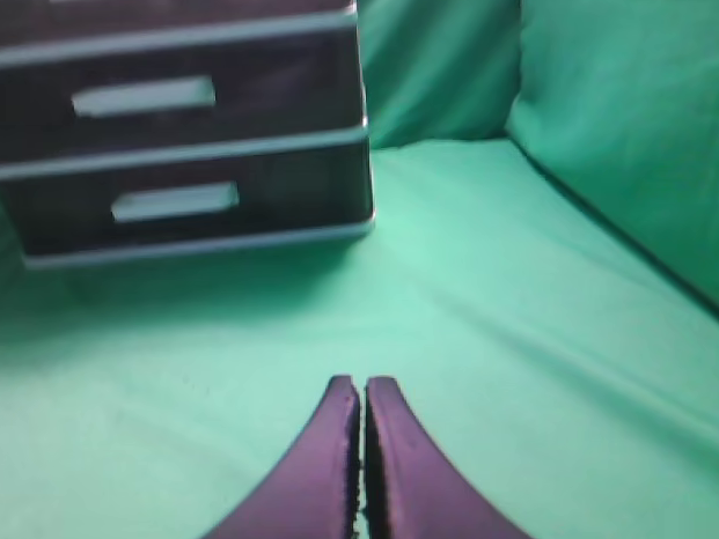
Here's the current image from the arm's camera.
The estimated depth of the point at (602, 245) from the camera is 46.6 cm.
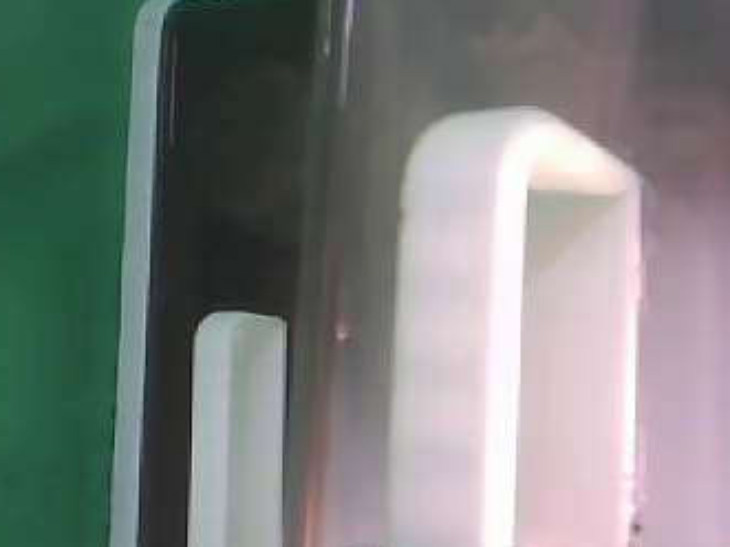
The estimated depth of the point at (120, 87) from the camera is 41.9 cm.
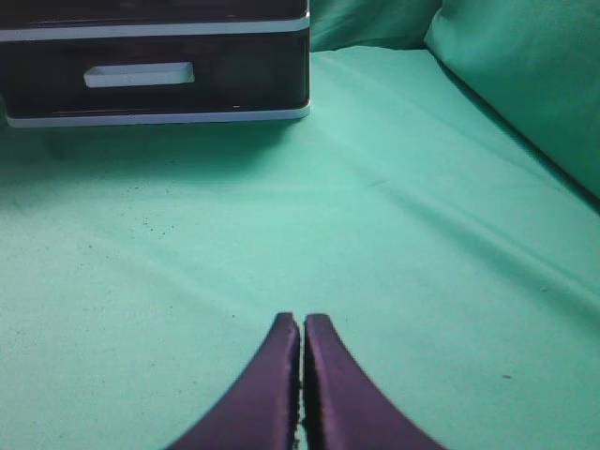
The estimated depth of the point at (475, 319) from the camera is 28.2 cm.
